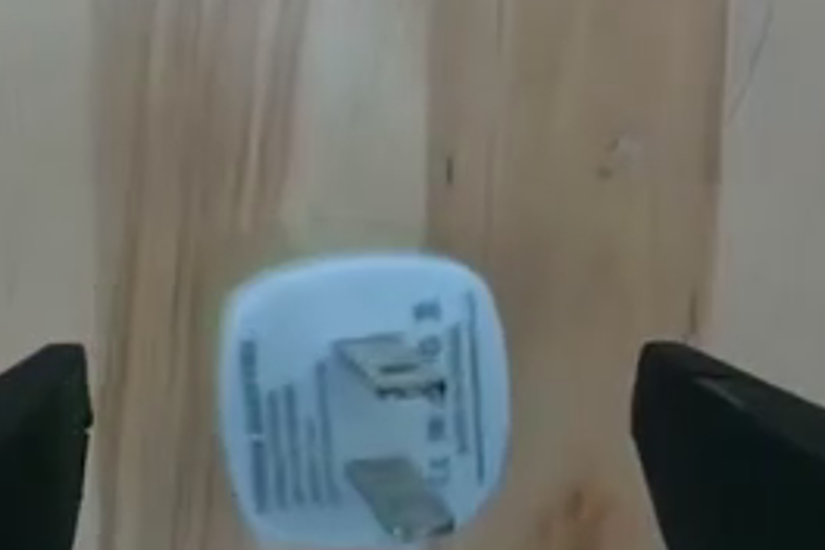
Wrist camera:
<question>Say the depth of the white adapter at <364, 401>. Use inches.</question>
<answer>Approximately 4.1 in.</answer>
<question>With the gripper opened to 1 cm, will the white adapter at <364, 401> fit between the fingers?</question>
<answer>Nope</answer>
